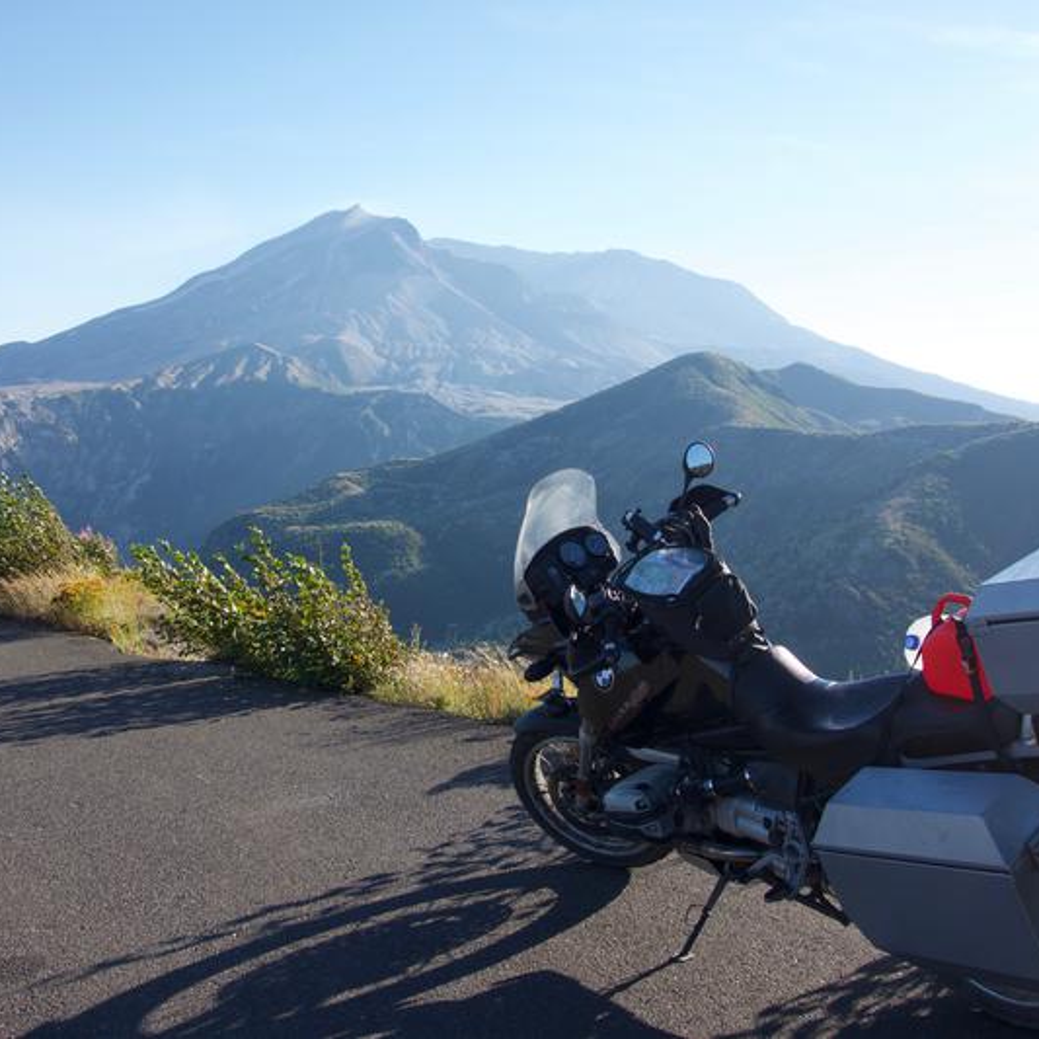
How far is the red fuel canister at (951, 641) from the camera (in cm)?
310.0
